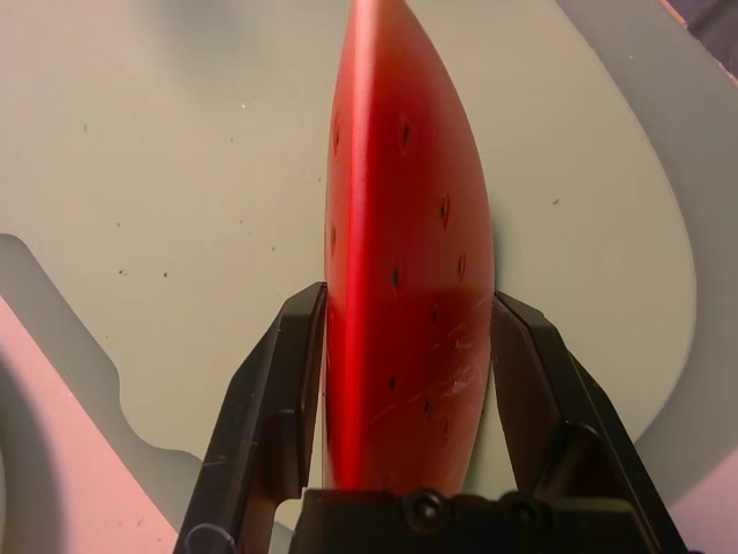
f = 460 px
Prompt: What's the distance to the surface at (575, 34) from the camera position?
Response: 12.8 cm

Prompt: In three-dimensional space, how far apart are the surface at (564, 308) and the surface at (236, 524)?
Response: 10.5 cm

Prompt: Compare the depth of the surface at (236, 524) and the surface at (564, 308); which is closer to the camera?
Response: the surface at (236, 524)

Prompt: Distance between the surface at (352, 323) and the surface at (575, 34) please
Response: 11.0 cm

Prompt: which is nearer, the surface at (352, 323) or the surface at (542, 189)
Response: the surface at (352, 323)

